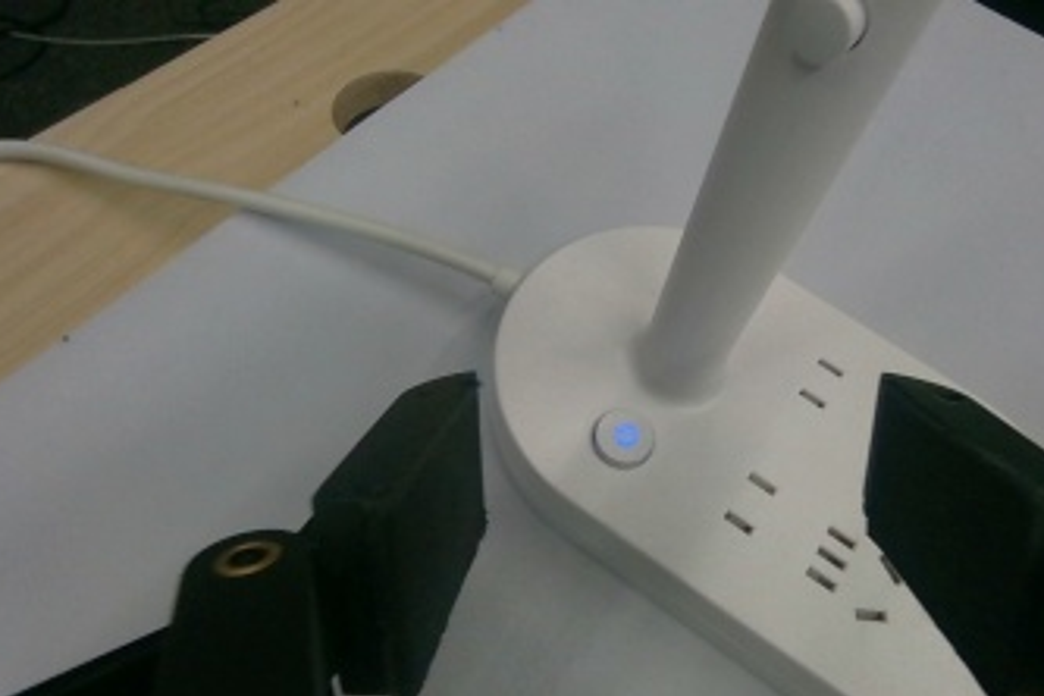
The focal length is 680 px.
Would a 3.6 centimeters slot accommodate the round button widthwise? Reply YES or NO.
YES.

